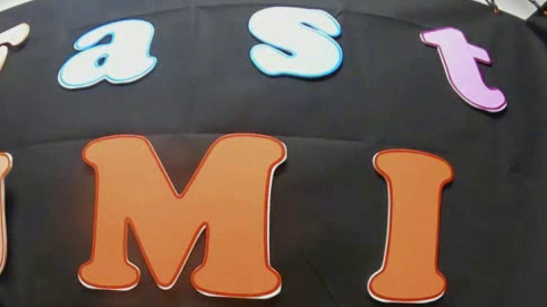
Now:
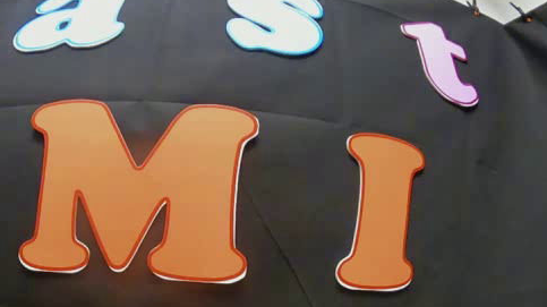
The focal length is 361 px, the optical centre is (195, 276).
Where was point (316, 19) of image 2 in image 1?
[335, 38]
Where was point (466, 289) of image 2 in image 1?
[501, 298]
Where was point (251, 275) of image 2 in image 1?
[287, 291]
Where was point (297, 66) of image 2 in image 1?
[320, 88]
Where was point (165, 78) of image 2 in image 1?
[198, 109]
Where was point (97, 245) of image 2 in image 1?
[147, 265]
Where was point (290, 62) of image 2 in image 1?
[313, 85]
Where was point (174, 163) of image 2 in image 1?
[211, 191]
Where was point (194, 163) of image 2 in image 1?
[229, 190]
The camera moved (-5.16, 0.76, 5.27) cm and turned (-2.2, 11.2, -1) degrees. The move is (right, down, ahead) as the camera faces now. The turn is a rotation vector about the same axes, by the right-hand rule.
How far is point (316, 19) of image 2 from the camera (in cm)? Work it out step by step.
Same point in image 1: (335, 38)
Lens distortion: too large to triangulate
Estimated depth ≈ 49.7 cm
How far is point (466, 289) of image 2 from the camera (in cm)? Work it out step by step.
Same point in image 1: (501, 298)
Lens distortion: too large to triangulate
Estimated depth ≈ 55.7 cm
